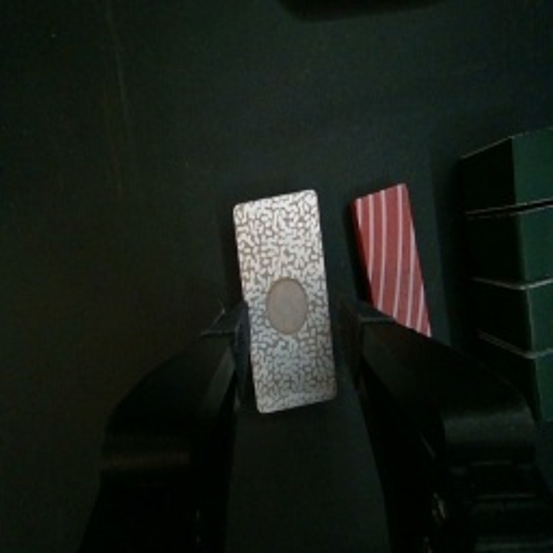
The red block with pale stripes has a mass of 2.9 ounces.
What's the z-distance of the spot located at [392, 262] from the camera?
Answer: Maybe 15.9 cm.
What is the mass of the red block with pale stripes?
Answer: The red block with pale stripes has a mass of 2.9 ounces.
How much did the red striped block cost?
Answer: The photo doesn't show what the red striped block cost, so I can't tell.
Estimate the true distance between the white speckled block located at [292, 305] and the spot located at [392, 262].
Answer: About 5.0 cm apart.
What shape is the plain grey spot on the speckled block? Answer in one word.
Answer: Oval
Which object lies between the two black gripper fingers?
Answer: The speckled silver-and-grey block lies between the two black gripper fingers.
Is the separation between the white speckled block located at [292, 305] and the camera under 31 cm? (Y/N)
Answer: Y
